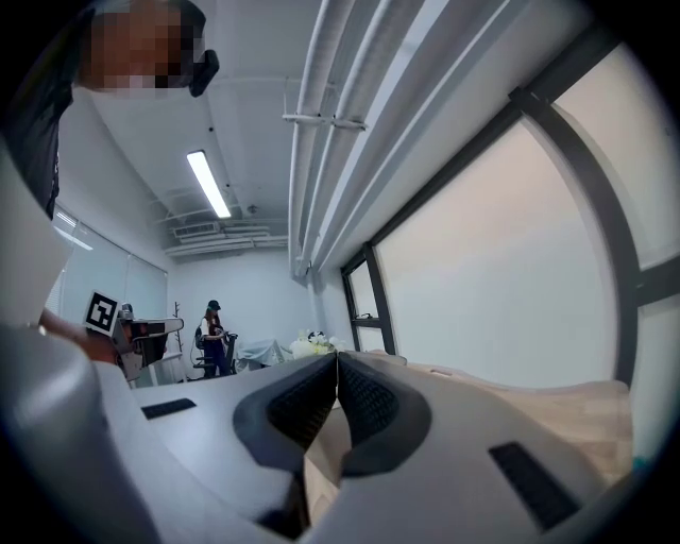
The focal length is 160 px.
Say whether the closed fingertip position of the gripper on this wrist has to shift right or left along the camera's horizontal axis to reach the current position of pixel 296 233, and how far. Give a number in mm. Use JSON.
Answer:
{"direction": "left", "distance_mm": 442}

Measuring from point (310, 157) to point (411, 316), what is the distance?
1.361 meters

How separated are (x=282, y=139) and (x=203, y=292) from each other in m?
2.999

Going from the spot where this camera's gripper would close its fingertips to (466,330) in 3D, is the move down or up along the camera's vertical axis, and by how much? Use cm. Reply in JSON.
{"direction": "down", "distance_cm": 29.2}

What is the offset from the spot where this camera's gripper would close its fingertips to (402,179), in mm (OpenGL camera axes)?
(377, 611, -726)

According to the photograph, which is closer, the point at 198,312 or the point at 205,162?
the point at 205,162

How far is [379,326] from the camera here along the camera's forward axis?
1.696 meters

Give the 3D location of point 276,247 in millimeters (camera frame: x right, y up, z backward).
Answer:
(-1335, 568, -3276)

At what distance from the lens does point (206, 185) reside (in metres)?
1.462

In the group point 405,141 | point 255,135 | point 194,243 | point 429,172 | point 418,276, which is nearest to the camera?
point 405,141

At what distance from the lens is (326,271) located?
8.276ft

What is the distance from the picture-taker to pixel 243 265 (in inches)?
117.36

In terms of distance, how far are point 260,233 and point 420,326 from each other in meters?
3.039

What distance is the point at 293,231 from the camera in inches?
62.77

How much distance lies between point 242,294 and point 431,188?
10.721 feet

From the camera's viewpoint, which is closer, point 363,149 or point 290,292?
point 363,149

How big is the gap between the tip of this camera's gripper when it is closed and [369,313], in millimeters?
1964

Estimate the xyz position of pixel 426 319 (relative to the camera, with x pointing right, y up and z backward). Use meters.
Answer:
(0.656, -0.344, -1.100)

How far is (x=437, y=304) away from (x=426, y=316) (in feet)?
0.484

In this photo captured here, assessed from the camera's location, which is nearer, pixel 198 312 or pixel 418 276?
pixel 418 276

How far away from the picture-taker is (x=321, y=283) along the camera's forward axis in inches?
111.78

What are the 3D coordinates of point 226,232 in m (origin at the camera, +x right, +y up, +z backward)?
(-2.169, 0.801, -2.684)

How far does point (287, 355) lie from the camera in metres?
2.716

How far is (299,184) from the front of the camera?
100.4cm

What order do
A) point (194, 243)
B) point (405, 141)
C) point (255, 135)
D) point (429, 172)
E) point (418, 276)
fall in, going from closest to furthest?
point (405, 141) < point (429, 172) < point (418, 276) < point (255, 135) < point (194, 243)

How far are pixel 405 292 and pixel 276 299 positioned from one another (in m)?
2.463

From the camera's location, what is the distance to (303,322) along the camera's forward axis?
2.984 metres
